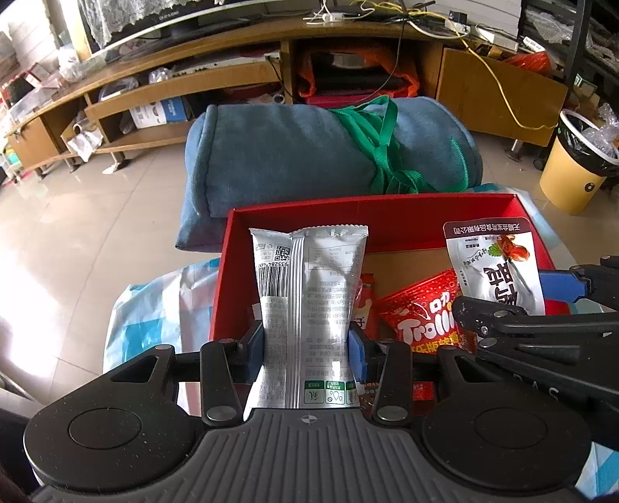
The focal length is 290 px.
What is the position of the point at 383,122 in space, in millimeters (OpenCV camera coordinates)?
(84, -157, 295)

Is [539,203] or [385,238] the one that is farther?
[539,203]

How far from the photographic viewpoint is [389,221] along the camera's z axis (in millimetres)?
263

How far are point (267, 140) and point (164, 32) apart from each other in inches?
39.52

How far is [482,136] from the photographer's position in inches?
34.83

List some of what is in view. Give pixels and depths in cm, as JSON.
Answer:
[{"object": "red Trolli candy bag", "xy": [422, 321], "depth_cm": 21.9}, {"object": "open red cardboard box", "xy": [294, 217], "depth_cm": 25.6}, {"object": "barcode", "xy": [273, 280], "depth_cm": 14.9}]

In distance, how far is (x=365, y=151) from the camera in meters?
0.309

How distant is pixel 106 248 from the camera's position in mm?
690

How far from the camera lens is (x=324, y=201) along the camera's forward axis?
24.6 cm

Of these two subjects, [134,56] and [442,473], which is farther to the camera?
[134,56]

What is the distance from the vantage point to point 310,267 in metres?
0.151

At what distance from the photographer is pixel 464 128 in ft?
1.064

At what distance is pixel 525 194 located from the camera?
1.047 ft

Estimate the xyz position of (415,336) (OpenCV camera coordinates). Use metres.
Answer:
(0.082, 0.059, 0.211)

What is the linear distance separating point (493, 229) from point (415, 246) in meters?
0.125

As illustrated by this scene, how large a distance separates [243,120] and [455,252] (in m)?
0.257

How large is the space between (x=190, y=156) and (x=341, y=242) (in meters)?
0.198

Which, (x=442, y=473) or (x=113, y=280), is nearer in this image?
(x=442, y=473)
